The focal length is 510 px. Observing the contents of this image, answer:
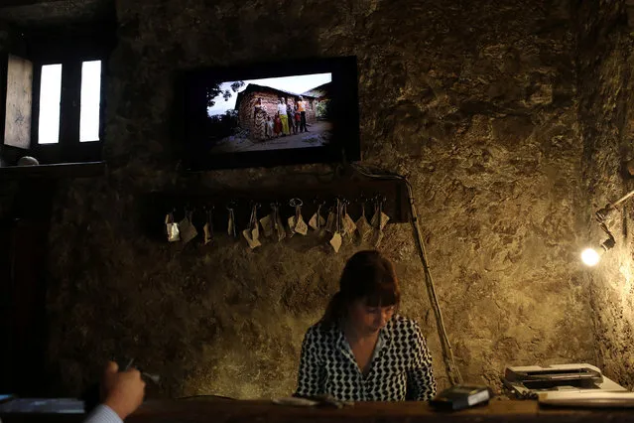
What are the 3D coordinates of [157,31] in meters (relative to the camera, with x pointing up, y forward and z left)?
(1.10, 3.13, 0.97)

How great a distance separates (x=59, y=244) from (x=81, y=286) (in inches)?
11.6

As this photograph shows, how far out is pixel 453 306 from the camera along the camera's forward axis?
2732 mm

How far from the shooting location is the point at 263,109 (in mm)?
2967

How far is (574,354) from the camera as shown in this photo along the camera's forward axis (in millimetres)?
2646

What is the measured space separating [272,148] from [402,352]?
143cm

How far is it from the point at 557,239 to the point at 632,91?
0.86 meters

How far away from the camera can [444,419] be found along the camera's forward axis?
4.61ft

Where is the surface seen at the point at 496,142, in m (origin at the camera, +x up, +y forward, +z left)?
(0.37, 2.79, -0.97)

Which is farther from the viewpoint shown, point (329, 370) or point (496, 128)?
point (496, 128)

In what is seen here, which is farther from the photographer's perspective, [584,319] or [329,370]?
[584,319]

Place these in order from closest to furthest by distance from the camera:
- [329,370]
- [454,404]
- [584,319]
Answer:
[454,404] < [329,370] < [584,319]

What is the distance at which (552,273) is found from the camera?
2699 mm

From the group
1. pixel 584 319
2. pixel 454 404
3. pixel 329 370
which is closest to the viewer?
pixel 454 404

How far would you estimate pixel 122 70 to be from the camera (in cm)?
315

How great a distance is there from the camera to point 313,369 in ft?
6.56

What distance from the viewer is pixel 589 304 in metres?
2.65

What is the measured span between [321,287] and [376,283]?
98 cm

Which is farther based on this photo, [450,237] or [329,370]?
[450,237]

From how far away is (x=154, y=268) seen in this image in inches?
118

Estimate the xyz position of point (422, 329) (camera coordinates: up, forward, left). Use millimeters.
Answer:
(-628, 2748, -562)

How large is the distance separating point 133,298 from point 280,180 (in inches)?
43.1

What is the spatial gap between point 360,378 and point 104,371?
98 centimetres
